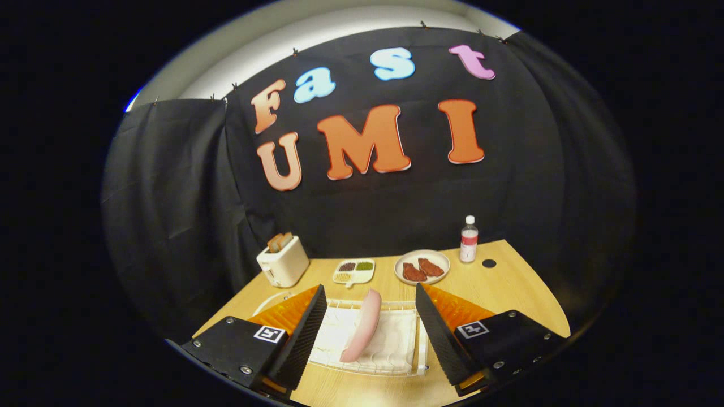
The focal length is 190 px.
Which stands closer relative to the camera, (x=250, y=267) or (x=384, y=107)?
(x=384, y=107)

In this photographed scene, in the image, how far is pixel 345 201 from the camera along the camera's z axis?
2.547 ft

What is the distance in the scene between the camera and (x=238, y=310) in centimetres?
44.9

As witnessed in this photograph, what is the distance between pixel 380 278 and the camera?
59.3 centimetres

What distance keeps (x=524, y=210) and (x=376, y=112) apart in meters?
0.772

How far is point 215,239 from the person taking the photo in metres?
0.747

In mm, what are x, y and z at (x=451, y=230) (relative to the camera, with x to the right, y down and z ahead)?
(343, 91, 698)

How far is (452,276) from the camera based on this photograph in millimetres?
512

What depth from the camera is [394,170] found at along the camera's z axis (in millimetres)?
683

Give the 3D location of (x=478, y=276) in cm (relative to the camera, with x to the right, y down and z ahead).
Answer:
(34.8, 23.5, 47.4)

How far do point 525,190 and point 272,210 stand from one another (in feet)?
3.993

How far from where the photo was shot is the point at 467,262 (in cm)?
54.8

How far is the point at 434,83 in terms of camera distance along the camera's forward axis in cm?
52.7

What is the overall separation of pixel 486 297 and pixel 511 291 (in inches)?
3.24

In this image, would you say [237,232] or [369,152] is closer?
[369,152]

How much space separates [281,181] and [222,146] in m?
0.553

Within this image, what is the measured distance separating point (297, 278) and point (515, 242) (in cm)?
95.1

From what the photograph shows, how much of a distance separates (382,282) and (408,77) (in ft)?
2.951

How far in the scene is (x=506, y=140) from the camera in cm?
52.4

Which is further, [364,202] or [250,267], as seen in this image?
[250,267]

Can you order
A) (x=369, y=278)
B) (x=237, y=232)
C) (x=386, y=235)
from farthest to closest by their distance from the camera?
(x=237, y=232), (x=386, y=235), (x=369, y=278)

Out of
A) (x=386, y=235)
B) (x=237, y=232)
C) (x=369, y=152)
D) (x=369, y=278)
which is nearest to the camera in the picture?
(x=369, y=278)

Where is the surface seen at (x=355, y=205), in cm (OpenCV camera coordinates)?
(-5.0, -2.6, 77.0)
